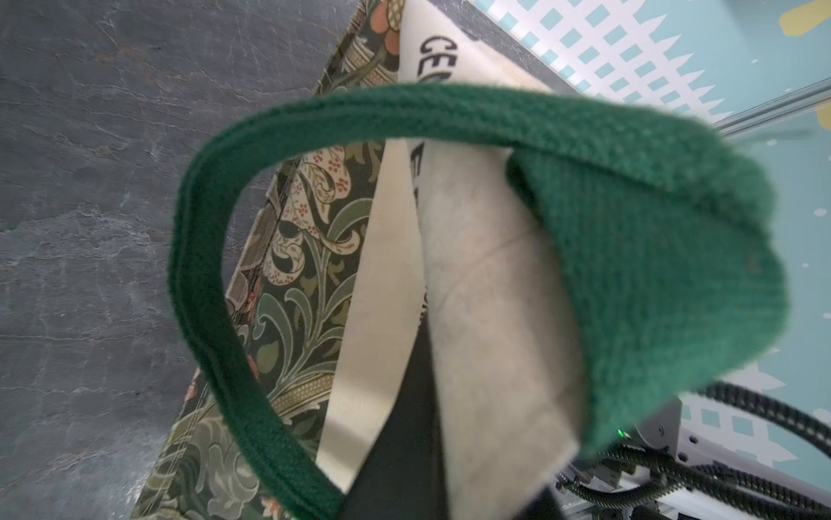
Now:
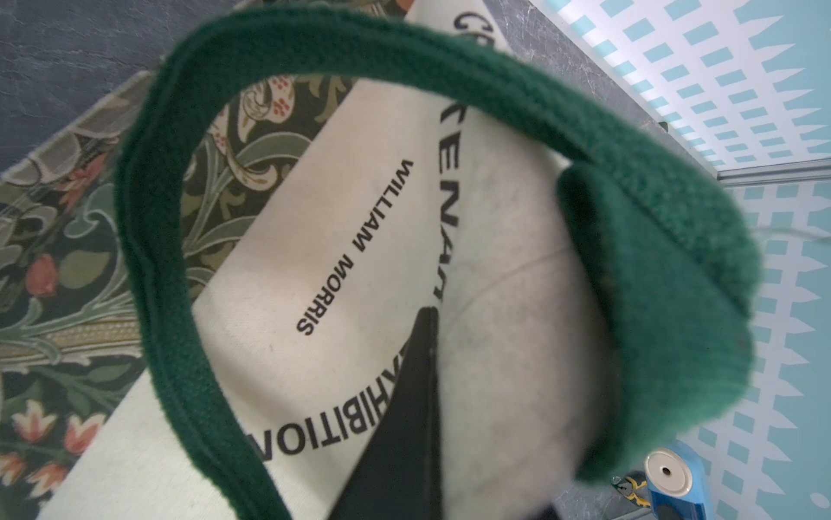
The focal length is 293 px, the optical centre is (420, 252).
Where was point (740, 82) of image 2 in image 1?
[639, 56]
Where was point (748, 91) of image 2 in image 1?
[648, 63]
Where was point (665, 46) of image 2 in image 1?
[575, 30]
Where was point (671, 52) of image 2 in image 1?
[580, 35]
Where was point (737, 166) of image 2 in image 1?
hidden
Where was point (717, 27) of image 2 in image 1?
[607, 11]
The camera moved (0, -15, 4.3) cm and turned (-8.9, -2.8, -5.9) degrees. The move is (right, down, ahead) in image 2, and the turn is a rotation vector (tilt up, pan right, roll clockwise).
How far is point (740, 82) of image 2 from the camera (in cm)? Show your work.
Same point in image 1: (639, 56)
Lens distortion: small, but non-square pixels can throw off triangulation
Depth ≈ 44.9 cm
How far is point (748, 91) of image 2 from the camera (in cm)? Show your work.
Same point in image 1: (648, 63)
Lens distortion: small, but non-square pixels can throw off triangulation
Depth ≈ 46.0 cm
